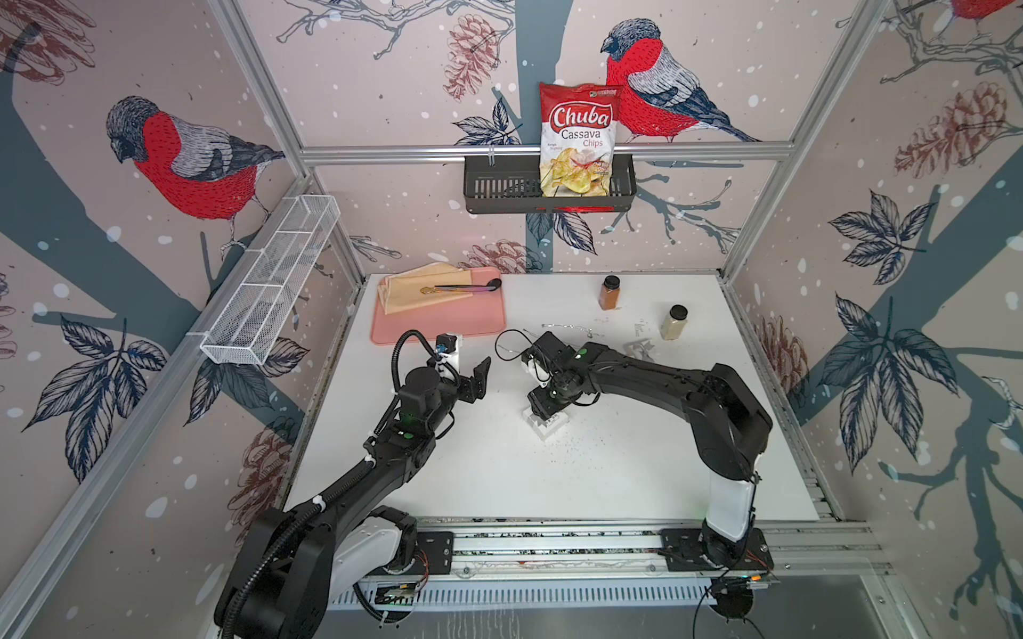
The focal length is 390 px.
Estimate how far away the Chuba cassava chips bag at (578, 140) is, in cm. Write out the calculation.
Physical size ≈ 16.4 cm
Endpoints: (541, 140), (614, 140)
Size in pixels = 614 - 541 = 73 px
Depth = focal length × physical size / size in pixels = 390 × 16.4 / 73 = 87.6 cm
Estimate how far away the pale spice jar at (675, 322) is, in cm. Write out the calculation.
Physical size ≈ 11.0 cm
Endpoints: (668, 340), (682, 303)
Size in pixels = √((682 - 668)² + (340 - 303)²) = 40 px
Depth = focal length × physical size / size in pixels = 390 × 11.0 / 40 = 107.2 cm
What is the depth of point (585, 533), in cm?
78.0
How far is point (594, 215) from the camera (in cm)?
114.0
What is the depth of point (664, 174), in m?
1.025
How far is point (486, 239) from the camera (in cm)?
117.7
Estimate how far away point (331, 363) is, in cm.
108.3
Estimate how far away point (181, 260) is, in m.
0.697
